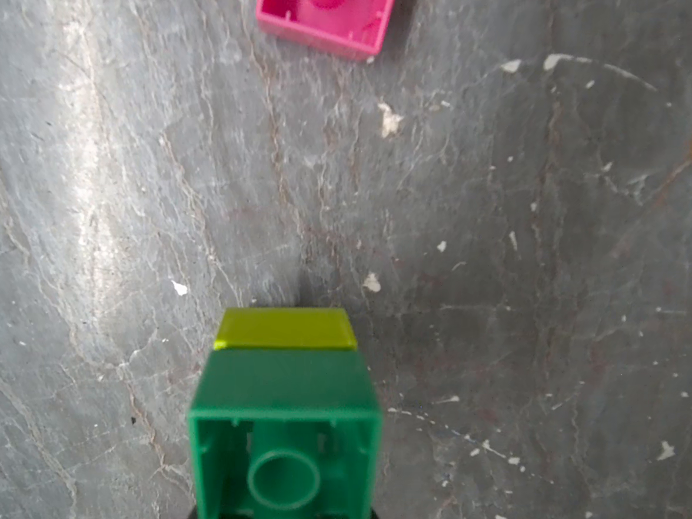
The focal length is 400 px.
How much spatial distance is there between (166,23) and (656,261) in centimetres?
18.7

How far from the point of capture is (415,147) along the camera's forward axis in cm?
13.9

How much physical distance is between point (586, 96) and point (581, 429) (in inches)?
5.24

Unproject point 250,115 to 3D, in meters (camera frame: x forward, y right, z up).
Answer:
(0.127, -0.031, 0.042)

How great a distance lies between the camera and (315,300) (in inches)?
5.93

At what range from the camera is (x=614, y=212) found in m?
0.158

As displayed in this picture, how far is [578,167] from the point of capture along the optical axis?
151 millimetres

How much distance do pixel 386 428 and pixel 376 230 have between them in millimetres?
85

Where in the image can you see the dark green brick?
(283,492)

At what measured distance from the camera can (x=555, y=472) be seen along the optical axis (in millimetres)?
199

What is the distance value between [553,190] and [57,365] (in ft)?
0.643

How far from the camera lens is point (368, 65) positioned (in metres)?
0.128

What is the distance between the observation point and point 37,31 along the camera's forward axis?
109 mm

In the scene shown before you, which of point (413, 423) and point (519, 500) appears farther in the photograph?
point (519, 500)

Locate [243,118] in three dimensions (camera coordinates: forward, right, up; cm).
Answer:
(12.6, -3.4, 4.1)

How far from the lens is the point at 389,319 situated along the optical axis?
0.158m

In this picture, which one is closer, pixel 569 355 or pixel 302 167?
pixel 302 167

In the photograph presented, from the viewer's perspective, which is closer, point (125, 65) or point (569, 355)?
point (125, 65)
